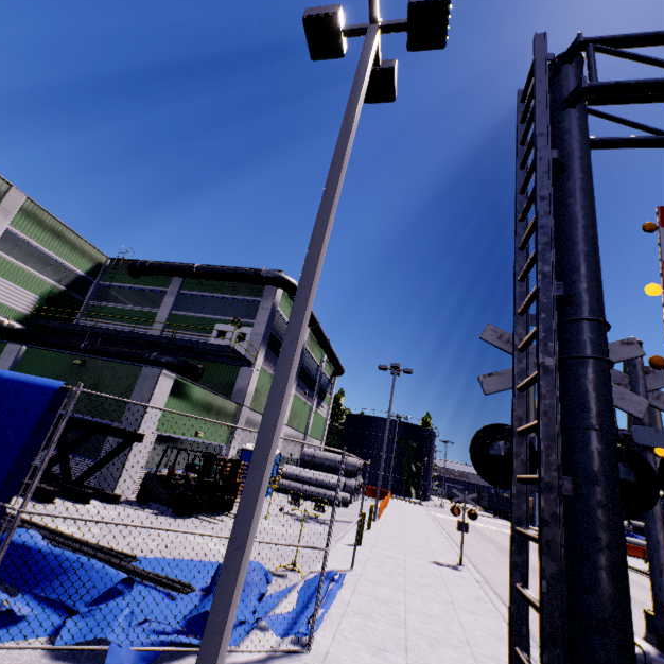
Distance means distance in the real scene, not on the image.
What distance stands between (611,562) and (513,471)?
3.19 feet

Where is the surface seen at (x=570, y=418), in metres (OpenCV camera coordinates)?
(2.22, 0.81, 3.19)

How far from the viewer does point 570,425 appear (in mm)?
3146

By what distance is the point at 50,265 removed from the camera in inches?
972

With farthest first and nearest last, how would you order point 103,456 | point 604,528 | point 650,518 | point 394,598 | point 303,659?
1. point 103,456
2. point 394,598
3. point 303,659
4. point 650,518
5. point 604,528

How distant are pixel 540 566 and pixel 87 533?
10512mm

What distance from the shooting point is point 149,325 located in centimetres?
2556

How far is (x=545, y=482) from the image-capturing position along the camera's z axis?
9.14 feet

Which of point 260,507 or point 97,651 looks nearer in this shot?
point 260,507

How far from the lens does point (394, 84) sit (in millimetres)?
6537

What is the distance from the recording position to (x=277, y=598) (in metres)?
7.22

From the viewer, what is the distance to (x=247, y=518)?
310cm

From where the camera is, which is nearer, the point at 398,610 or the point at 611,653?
the point at 611,653

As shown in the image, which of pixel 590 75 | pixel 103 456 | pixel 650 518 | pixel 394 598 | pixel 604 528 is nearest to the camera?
pixel 604 528

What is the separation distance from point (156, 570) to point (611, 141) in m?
11.2

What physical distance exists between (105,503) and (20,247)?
20.7 metres

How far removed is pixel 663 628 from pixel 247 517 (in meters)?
4.47

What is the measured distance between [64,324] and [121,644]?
24403mm

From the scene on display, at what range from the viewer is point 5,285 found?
22112mm

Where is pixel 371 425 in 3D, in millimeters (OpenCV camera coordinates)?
(7094, 16951, 61132)

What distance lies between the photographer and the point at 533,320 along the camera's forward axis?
4.10m

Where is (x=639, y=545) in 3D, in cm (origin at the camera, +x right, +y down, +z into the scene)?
(3651, 2548, 4065)

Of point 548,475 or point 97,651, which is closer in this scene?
point 548,475
